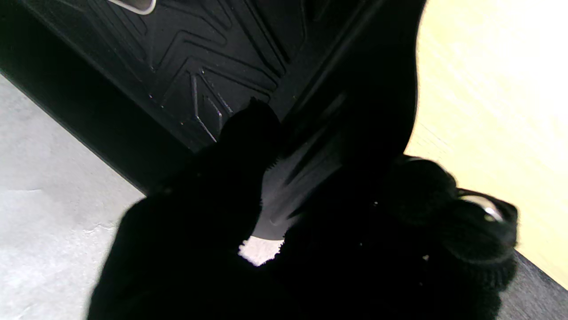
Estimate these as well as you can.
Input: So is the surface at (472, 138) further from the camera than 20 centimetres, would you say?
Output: yes
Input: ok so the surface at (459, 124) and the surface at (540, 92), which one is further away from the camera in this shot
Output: the surface at (459, 124)
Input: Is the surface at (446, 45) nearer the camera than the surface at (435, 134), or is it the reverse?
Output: the surface at (446, 45)
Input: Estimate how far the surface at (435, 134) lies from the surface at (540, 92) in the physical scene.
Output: 10.0 centimetres
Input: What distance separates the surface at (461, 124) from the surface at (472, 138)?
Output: 2.3 centimetres
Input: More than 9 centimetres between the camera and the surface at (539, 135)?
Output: yes
